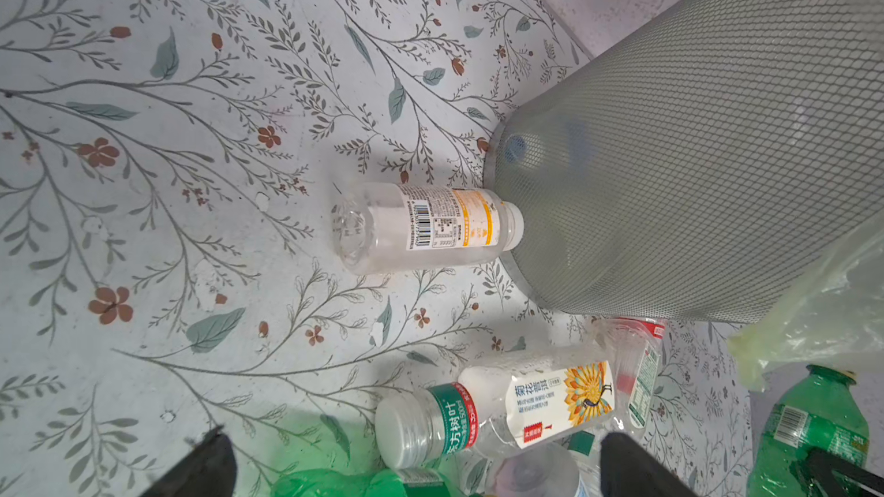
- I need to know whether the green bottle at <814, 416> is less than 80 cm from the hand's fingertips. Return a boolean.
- true
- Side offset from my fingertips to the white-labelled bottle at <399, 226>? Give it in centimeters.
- left by 1.2 cm
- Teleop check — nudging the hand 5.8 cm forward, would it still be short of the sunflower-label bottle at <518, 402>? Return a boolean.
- true
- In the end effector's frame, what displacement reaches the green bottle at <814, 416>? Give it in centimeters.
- right by 33.8 cm, down by 19.0 cm and forward by 16.6 cm
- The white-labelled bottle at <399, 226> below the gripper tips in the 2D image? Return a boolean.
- false
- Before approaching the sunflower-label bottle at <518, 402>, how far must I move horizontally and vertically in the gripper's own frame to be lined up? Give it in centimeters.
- right by 6.9 cm and down by 13.0 cm
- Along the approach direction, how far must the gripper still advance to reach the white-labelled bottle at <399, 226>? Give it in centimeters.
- 15.5 cm
